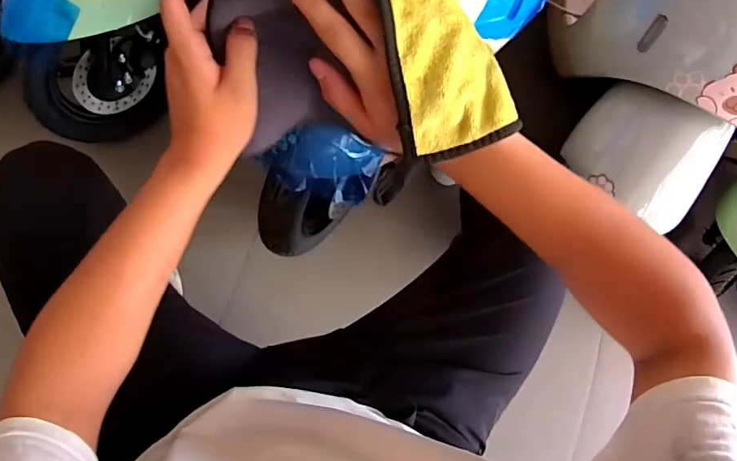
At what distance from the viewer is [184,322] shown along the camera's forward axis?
1.701 feet

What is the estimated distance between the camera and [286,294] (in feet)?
3.229

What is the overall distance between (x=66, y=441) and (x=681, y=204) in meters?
0.859

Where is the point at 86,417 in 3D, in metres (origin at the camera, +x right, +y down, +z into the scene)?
(-0.218, 0.159, 0.334)

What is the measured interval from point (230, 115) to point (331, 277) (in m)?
0.680

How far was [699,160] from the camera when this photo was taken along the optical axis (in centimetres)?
62.9

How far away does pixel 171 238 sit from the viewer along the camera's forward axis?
0.357m

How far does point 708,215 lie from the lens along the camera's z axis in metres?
0.940

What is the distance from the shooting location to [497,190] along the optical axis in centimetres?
34.8

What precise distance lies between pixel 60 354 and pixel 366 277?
731 millimetres

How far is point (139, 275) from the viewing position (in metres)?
0.347

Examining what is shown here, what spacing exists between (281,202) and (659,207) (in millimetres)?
602

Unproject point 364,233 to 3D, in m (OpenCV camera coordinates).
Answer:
(-0.008, 0.007, 1.017)

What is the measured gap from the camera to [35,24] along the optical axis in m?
0.638

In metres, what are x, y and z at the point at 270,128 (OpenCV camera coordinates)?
(-0.091, -0.094, 0.451)

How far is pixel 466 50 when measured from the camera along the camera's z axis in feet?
1.003
